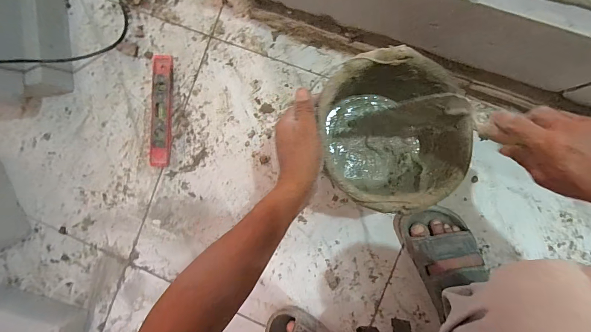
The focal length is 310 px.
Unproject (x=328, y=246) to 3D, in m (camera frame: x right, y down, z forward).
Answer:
(0.064, 0.155, 0.592)

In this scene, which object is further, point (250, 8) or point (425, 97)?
point (250, 8)

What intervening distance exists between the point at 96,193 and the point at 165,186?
6.11 inches

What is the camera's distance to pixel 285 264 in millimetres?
602

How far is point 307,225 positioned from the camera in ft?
1.965

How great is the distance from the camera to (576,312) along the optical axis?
0.185 m

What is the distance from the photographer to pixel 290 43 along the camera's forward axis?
1.974 ft

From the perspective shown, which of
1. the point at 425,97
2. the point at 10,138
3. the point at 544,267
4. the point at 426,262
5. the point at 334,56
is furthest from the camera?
the point at 10,138

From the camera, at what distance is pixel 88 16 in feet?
2.127

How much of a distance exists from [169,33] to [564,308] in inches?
27.94

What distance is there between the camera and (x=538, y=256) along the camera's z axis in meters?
0.546

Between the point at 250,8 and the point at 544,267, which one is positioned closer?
the point at 544,267

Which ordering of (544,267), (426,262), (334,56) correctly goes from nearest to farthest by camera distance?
(544,267), (426,262), (334,56)

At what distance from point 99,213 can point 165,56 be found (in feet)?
1.165

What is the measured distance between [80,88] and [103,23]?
0.479 ft

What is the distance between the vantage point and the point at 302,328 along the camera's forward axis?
558 millimetres

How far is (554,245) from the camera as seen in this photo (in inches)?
21.38

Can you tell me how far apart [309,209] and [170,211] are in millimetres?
288

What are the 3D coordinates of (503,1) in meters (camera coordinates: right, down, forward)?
(0.247, -0.196, 0.366)

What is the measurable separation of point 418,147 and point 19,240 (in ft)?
2.729

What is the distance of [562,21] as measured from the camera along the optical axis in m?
0.360

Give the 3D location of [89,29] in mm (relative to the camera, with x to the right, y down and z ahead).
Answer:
(-434, -288, 647)

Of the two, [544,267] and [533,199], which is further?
[533,199]
